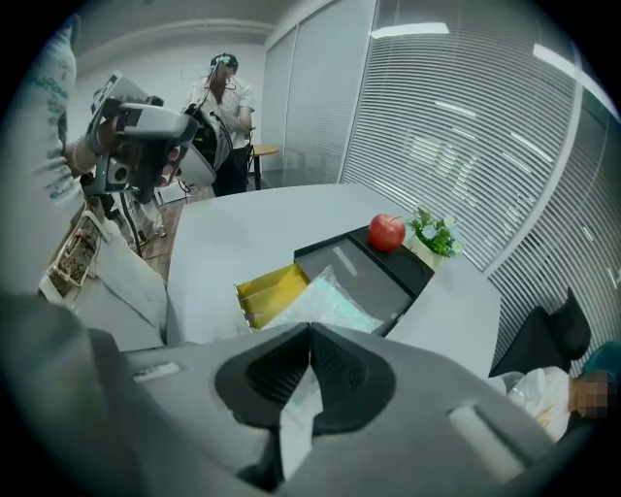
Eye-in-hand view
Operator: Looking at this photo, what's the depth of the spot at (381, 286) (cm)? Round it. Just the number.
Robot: 25
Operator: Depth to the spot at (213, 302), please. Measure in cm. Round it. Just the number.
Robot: 25
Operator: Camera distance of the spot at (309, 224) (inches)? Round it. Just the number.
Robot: 18
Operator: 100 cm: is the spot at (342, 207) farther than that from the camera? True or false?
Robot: False
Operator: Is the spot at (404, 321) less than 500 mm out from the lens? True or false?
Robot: True
